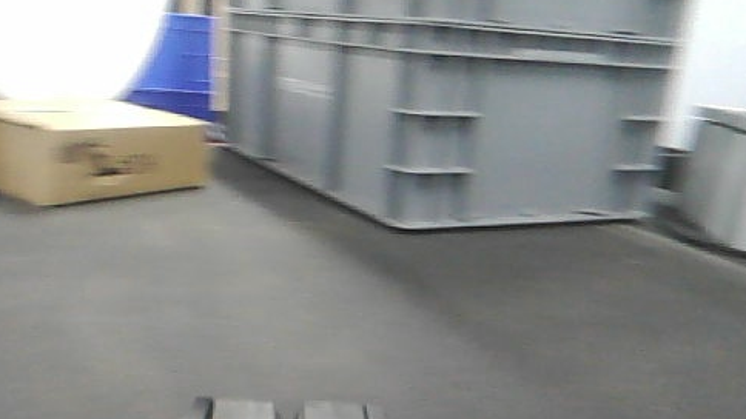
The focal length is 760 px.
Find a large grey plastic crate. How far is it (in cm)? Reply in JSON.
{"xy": [423, 124], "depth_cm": 83.3}
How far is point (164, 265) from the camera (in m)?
0.727
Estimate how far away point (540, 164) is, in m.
0.888
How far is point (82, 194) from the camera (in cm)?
93.2
